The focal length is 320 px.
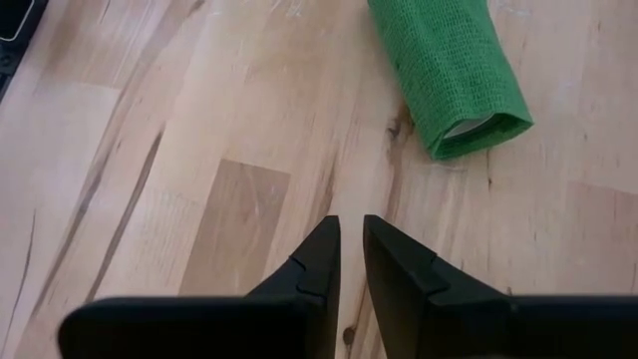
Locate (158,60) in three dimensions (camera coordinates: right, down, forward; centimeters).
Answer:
(-10.6, -7.8, 21.5)

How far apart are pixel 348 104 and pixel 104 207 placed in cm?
16.1

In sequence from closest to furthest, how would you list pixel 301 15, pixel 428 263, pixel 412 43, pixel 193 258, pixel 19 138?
1. pixel 428 263
2. pixel 412 43
3. pixel 193 258
4. pixel 301 15
5. pixel 19 138

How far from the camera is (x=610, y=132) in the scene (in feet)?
0.50

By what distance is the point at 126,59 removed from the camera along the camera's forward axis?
220 millimetres

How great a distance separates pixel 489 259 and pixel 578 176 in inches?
2.25

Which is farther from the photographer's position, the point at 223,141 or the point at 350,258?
the point at 223,141

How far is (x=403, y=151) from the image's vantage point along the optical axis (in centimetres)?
16.9

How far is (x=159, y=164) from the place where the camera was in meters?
0.20

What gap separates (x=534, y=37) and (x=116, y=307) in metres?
0.21

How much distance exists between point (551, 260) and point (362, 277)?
86mm

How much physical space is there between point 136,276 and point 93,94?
129 mm

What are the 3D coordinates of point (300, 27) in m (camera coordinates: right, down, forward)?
(-0.011, -0.092, 0.198)

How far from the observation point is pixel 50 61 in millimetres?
234

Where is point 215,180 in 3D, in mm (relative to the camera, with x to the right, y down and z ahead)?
(-59, 2, 187)

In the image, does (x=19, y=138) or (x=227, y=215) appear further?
(x=19, y=138)

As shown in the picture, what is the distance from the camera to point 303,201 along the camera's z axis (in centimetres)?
17.4

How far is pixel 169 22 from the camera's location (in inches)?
8.66

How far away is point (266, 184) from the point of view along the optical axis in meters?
0.18

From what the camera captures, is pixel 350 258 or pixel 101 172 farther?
pixel 101 172

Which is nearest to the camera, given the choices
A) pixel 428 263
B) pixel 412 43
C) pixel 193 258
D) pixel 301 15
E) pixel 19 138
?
pixel 428 263

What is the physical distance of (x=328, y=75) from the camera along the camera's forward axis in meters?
0.19

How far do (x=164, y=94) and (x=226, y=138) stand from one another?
0.184 ft
